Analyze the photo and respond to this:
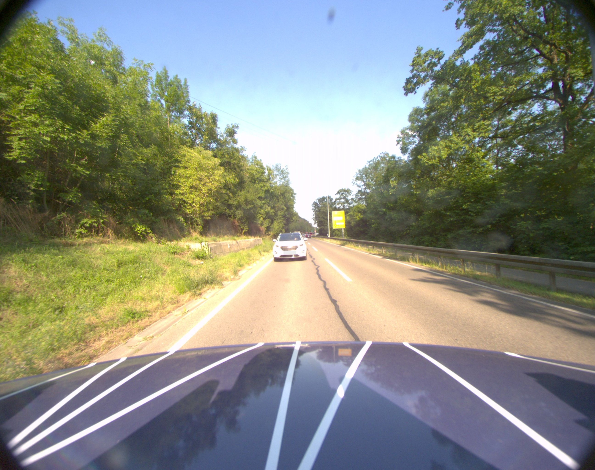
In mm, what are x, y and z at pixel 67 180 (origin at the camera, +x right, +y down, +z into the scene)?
(-8256, -2020, 7468)

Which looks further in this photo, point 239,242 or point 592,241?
point 239,242

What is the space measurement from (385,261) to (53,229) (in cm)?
1350

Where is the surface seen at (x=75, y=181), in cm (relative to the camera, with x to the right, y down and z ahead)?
(-871, -217, 817)

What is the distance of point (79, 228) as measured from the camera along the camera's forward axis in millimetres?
7462

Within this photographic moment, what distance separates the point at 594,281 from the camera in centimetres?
414

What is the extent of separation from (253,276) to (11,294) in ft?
19.3

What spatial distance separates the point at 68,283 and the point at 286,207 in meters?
45.9

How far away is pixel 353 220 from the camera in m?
36.0

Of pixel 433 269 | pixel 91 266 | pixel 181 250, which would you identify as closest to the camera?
pixel 91 266

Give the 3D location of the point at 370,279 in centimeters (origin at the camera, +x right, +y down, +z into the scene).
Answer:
(250, 147, 728)

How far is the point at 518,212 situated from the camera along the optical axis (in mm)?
10006

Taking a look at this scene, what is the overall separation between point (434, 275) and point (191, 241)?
445 inches

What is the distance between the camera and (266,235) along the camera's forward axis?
37538mm

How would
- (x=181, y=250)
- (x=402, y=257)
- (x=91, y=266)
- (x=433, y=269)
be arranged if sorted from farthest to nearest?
1. (x=402, y=257)
2. (x=181, y=250)
3. (x=433, y=269)
4. (x=91, y=266)

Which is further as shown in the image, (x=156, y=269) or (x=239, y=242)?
(x=239, y=242)

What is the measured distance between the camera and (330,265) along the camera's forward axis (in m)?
10.6

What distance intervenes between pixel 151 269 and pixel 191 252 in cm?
338

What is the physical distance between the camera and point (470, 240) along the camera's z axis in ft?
36.3

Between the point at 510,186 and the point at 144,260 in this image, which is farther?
the point at 510,186

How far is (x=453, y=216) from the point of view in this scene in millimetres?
12945

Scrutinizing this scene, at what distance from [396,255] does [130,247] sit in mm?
13858

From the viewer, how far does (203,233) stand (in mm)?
15555
